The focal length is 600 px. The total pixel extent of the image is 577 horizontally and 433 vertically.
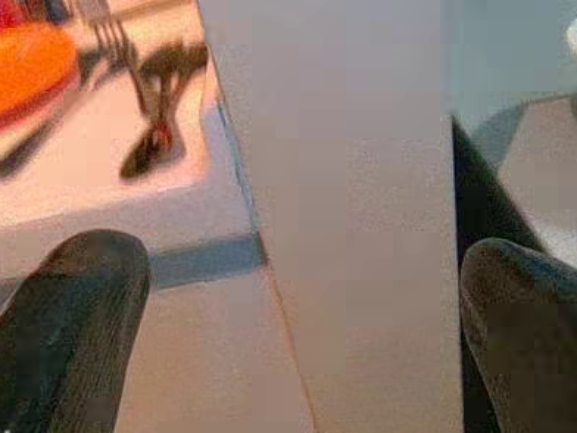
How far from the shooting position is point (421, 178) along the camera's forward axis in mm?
262

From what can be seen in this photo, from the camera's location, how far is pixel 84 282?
0.076 meters

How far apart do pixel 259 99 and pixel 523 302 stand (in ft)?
0.558

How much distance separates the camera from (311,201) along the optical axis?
0.879ft

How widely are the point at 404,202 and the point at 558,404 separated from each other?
198mm

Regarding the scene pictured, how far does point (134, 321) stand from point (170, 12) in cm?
45.2

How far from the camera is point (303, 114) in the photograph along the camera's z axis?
0.241m

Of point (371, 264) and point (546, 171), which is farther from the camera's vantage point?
point (546, 171)

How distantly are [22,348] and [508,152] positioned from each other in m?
0.351

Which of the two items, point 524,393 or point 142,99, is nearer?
point 524,393

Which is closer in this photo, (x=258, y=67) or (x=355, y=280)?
(x=258, y=67)

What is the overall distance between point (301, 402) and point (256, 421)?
0.111 ft

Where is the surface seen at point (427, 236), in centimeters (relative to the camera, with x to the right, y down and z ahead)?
(6.4, 0.9, 28.1)

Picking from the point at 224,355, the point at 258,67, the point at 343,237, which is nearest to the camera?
the point at 258,67

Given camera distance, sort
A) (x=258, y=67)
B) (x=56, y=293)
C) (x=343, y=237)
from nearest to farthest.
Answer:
(x=56, y=293), (x=258, y=67), (x=343, y=237)

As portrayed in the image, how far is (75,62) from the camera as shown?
0.433 meters

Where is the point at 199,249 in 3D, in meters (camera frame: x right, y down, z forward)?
(-0.043, 0.016, 0.285)

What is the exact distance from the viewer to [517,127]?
0.389 metres

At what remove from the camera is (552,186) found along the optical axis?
335 millimetres

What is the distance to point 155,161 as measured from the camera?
0.282 metres

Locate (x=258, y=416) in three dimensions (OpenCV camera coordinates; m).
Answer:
(-0.019, 0.125, 0.373)

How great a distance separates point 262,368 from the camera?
345 millimetres
